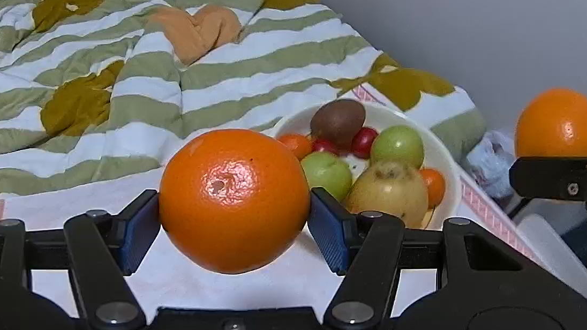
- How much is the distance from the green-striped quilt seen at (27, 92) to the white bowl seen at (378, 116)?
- 66.0 centimetres
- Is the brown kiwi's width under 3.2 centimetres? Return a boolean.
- false
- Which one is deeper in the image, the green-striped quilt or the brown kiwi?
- the green-striped quilt
